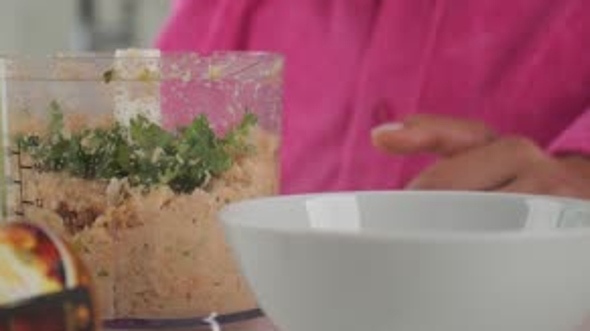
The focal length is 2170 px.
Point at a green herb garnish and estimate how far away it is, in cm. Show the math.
Location: (138, 151)
Edge pixels: (19, 149), (252, 151)
Size in pixels = sqrt((252 - 19)**2 + (151 - 149)**2) = 233 px
Actual size ~ 9.8 cm
Distance from the camera = focal length * actual size / size in pixels = 2170 * 9.8 / 233 = 91.3 cm
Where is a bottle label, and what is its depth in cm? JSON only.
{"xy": [11, 262], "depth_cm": 75.3}
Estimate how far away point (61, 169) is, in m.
0.922
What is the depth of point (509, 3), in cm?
125.1
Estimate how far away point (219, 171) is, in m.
0.927
